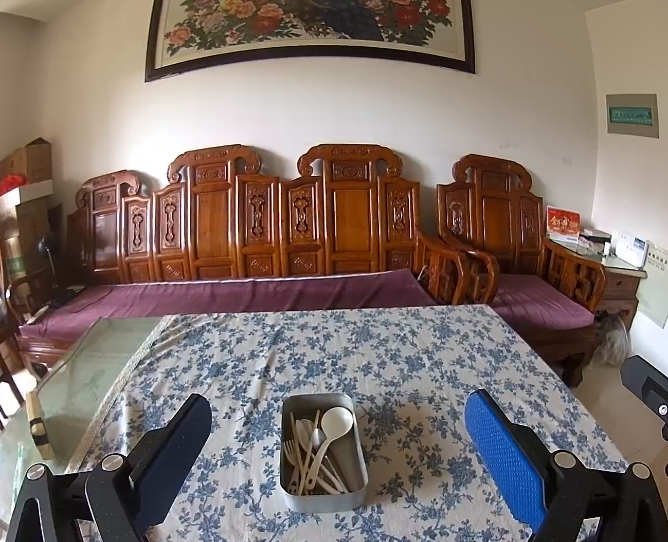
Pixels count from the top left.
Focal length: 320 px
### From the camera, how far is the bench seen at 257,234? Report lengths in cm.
153.3 centimeters

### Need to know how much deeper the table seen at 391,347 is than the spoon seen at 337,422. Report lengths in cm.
25.7 centimeters

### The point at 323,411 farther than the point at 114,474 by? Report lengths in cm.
47.5 centimeters

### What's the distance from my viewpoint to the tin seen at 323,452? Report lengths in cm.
42.6 centimeters

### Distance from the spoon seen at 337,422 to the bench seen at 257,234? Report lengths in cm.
118.9 centimeters

